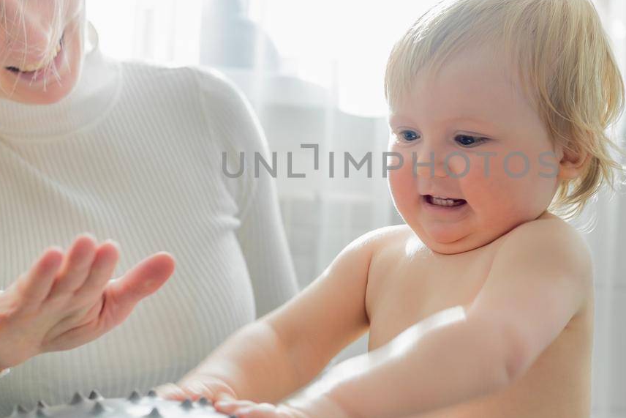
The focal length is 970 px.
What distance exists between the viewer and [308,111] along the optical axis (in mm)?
1499

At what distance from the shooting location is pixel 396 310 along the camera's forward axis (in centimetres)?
82

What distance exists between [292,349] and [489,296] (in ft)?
0.69

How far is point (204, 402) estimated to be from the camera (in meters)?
0.60

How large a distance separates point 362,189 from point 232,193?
35cm

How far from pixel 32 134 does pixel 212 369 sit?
17.2 inches

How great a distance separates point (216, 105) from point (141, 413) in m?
0.68

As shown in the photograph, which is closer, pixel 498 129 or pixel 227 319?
pixel 498 129

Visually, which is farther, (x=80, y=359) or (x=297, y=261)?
(x=297, y=261)

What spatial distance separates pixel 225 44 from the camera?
58.5 inches

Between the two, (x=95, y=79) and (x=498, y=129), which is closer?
(x=498, y=129)

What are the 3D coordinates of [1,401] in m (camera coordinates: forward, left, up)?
(1.00, 0.31, -0.19)

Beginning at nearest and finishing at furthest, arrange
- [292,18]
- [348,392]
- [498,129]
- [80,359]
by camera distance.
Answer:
1. [348,392]
2. [498,129]
3. [80,359]
4. [292,18]

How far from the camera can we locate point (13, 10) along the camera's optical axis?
0.93 m

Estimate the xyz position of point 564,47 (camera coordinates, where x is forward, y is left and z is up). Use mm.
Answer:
(777, -206, 132)

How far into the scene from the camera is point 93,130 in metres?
1.12

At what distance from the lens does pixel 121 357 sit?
3.35 feet

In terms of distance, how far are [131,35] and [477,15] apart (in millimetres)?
791

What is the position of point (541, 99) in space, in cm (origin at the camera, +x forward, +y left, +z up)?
(77, -19, 9)

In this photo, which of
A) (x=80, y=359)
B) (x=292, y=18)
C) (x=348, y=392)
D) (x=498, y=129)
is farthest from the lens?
(x=292, y=18)

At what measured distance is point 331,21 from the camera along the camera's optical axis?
1.46 metres

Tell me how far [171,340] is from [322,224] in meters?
0.46

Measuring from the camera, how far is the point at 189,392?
69 centimetres
